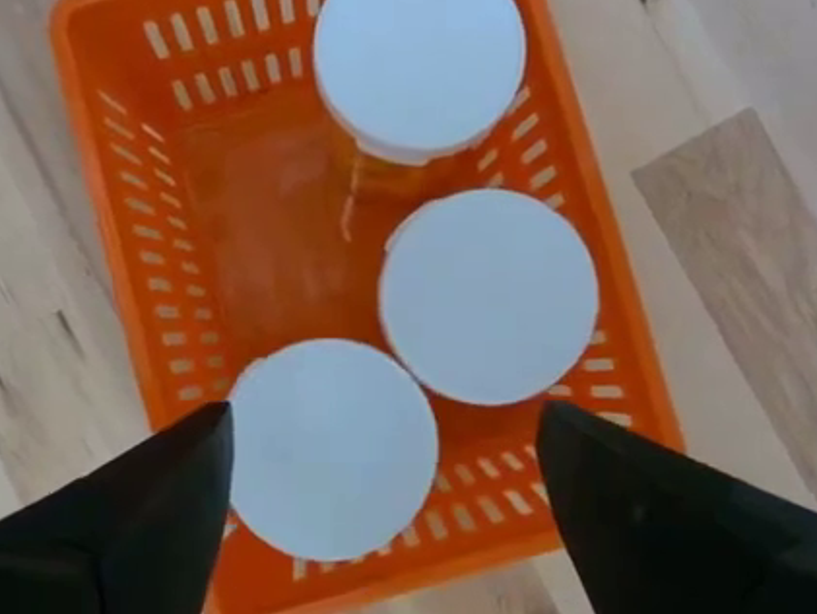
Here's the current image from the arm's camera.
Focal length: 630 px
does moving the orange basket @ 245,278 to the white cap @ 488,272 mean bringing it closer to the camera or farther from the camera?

Closer

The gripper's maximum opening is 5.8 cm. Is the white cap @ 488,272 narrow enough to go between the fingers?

Yep

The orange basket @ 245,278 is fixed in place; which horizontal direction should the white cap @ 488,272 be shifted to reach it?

Left

